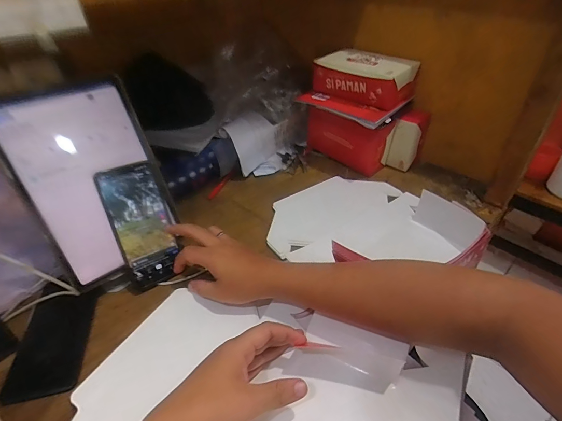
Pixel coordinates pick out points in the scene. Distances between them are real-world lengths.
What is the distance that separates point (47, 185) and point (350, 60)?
555 millimetres

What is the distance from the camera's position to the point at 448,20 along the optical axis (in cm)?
58.6

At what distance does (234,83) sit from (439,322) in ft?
2.054

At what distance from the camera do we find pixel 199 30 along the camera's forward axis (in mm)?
862

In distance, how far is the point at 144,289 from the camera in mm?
472

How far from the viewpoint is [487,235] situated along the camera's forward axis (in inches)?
18.02

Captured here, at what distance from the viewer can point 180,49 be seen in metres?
0.892

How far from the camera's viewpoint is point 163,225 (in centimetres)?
48.7

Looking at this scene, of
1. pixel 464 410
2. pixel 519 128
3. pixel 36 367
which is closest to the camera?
pixel 464 410

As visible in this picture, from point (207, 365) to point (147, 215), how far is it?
26.0cm

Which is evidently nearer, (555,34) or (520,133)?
(555,34)

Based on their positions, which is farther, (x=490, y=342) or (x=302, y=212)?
(x=302, y=212)

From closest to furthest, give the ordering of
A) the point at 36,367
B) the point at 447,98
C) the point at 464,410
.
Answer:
the point at 464,410 < the point at 36,367 < the point at 447,98

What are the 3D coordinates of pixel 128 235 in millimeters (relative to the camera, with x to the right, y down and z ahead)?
(-212, 35, 458)

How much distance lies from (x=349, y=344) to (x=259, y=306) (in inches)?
4.91

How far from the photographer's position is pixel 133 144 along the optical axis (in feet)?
1.545

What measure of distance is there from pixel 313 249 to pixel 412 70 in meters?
0.393

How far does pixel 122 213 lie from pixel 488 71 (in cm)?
62.7

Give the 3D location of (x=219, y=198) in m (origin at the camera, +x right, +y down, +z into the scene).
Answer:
(-0.121, -0.023, 0.645)

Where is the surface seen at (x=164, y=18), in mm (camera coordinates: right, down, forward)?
(-300, -495, 845)

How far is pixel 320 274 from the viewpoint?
1.232 ft

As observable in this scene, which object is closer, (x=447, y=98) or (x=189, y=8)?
(x=447, y=98)

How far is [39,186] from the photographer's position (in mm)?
405
